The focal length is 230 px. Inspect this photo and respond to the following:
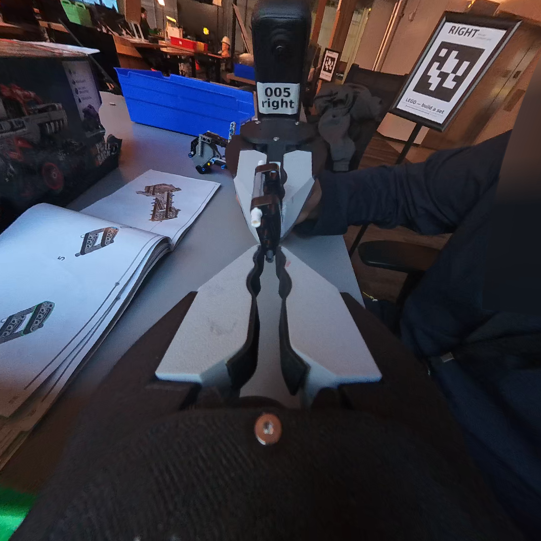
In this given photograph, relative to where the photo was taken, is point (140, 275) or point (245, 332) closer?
point (245, 332)

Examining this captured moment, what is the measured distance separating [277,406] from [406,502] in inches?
5.38

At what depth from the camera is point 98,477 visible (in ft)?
0.14

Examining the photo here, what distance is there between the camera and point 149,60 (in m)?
3.05

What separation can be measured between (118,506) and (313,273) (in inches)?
3.55

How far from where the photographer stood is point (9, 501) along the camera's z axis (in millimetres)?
69

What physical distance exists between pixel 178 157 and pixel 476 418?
23.87 inches

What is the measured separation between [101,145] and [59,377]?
33.6 centimetres

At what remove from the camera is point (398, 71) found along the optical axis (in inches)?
193.67

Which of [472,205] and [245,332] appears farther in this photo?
[472,205]

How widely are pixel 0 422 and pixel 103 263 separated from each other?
0.384ft

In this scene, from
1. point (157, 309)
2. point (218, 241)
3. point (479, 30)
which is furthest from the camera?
point (479, 30)

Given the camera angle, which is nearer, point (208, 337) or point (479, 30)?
point (208, 337)

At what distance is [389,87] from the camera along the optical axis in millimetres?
1140

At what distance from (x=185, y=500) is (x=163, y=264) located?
0.758ft

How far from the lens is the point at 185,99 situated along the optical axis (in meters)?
0.53

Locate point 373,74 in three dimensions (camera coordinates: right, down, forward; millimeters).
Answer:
(542, -1033, 1205)

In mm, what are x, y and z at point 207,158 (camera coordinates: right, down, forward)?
(-117, -205, 418)

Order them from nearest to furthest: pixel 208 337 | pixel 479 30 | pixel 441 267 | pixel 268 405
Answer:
pixel 208 337 < pixel 268 405 < pixel 441 267 < pixel 479 30

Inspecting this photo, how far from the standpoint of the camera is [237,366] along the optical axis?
6.9 cm

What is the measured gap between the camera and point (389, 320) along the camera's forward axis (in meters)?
0.44

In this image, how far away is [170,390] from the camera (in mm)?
61

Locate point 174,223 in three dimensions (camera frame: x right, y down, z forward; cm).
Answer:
(-12.4, -6.0, 29.3)
